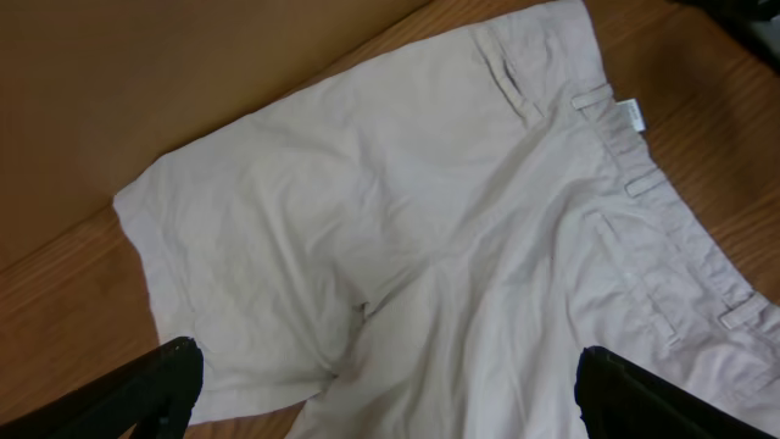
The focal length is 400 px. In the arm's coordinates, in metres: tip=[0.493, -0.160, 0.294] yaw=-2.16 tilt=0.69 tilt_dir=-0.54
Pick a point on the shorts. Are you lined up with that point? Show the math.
Shorts: pixel (427, 229)
Spot straight below the gripper: (402, 326)
Gap right in the picture ≈ 0.024 m
Gap up in the picture ≈ 0.097 m
Picture right, in the arm's axes = (cos(yaw), sin(yaw)) = (cos(-2.16), sin(-2.16)) = (-0.556, -0.831)
Picture up, in the arm's axes = (-sin(yaw), cos(yaw)) = (0.831, -0.556)
Move = gap right × picture right + gap up × picture up = 0.024 × (-0.556, -0.831) + 0.097 × (0.831, -0.556) = (0.067, -0.074) m
New position = tip + move = (0.493, -0.160) + (0.067, -0.074) = (0.560, -0.234) m
Distance to move = √(0.067² + (-0.074)²) = 0.100 m
Lined up (within 0.02 m)? 0.100 ≥ 0.02, so no
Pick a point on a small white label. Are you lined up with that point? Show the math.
Small white label: pixel (629, 105)
Spot straight below the gripper: (402, 326)
Gap right in the picture ≈ 0.245 m
Gap up in the picture ≈ 0.234 m
Picture right, in the arm's axes = (cos(yaw), sin(yaw)) = (cos(-2.16), sin(-2.16)) = (-0.556, -0.831)
Picture up, in the arm's axes = (-sin(yaw), cos(yaw)) = (0.831, -0.556)
Move = gap right × picture right + gap up × picture up = 0.245 × (-0.556, -0.831) + 0.234 × (0.831, -0.556) = (0.058, -0.334) m
New position = tip + move = (0.493, -0.160) + (0.058, -0.334) = (0.551, -0.494) m
Distance to move = √(0.058² + (-0.334)²) = 0.339 m
Lined up (within 0.02 m)? 0.339 ≥ 0.02, so no
